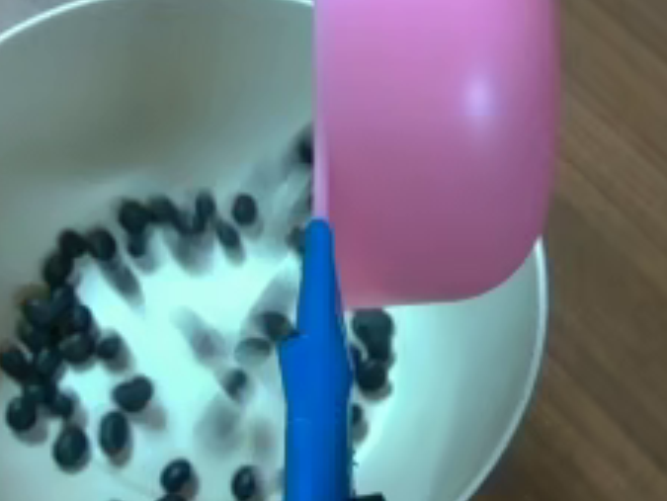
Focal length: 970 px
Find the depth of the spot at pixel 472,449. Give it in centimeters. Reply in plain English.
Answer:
By my estimate, the spot at pixel 472,449 is 23.0 centimeters from the camera.
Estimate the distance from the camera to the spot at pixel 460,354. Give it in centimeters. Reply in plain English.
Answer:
Seen from the camera, the spot at pixel 460,354 lies at a depth of 26.8 centimeters.
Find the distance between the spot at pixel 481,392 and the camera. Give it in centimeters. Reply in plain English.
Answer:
Looking through the camera, the spot at pixel 481,392 is about 24.7 centimeters away.
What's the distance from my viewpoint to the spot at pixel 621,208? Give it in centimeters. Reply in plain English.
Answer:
The spot at pixel 621,208 lies at roughly 36.8 centimeters from the camera.
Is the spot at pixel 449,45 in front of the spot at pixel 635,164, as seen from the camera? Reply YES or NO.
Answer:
YES
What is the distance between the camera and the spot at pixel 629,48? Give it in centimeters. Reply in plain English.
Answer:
In this image, the depth of the spot at pixel 629,48 is roughly 40.3 centimeters.
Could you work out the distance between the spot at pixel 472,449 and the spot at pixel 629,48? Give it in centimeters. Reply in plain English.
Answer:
The real-world distance between the spot at pixel 472,449 and the spot at pixel 629,48 is approximately 23.6 centimeters.
